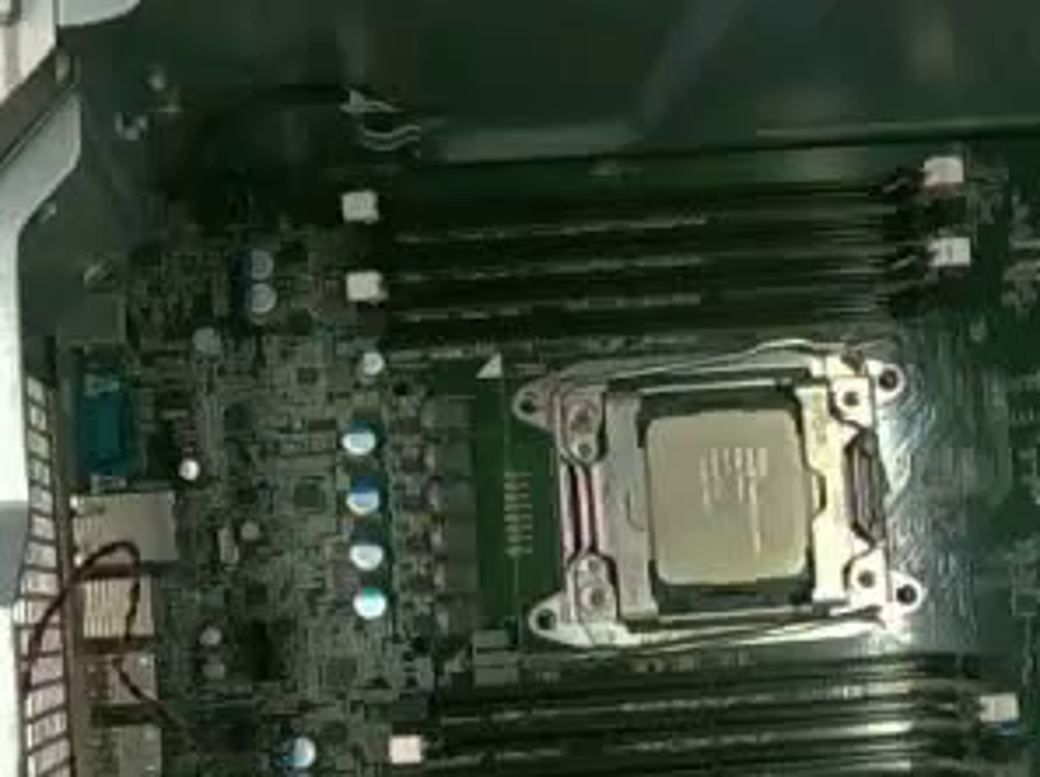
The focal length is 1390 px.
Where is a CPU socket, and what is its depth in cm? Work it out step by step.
Pixel: (719, 477)
Edge pixels: (561, 507), (882, 486)
Size in the image = √((882 - 561)² + (507 - 486)²) = 322 px
Actual size ≈ 8.3 cm
Distance = focal length × actual size / size in the image = 1390 × 8.3 / 322 = 35.8 cm
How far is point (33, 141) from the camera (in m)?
0.22
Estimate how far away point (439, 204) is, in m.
0.36
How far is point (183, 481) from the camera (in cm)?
35.6
